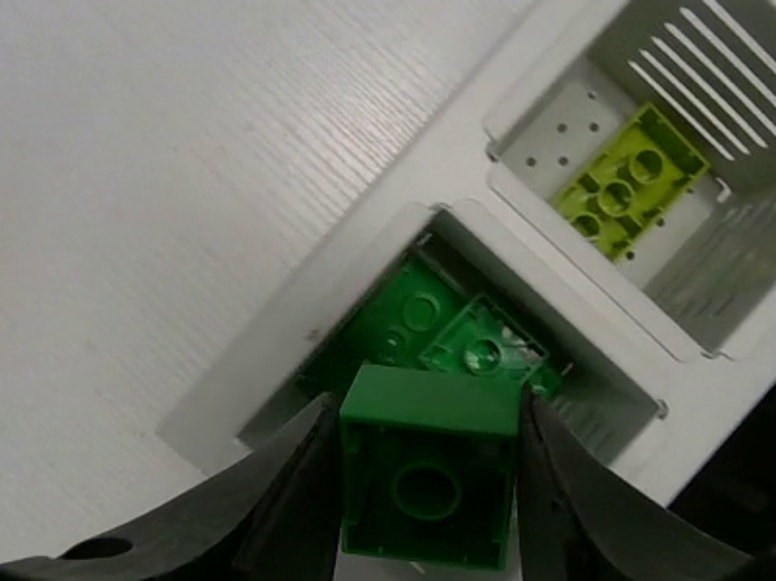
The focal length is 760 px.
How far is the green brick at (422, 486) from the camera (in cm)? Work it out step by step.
Real span ≈ 3.5 cm
Endpoints: (415, 561), (435, 373)
Apparent span = sqrt((435 - 415)^2 + (561 - 373)^2) = 189 px
Distance from the camera = focal length * real span / apparent span = 760 * 3.5 / 189 = 14.1 cm
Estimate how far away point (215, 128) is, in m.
0.302
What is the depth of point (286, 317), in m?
0.179
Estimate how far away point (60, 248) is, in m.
0.301
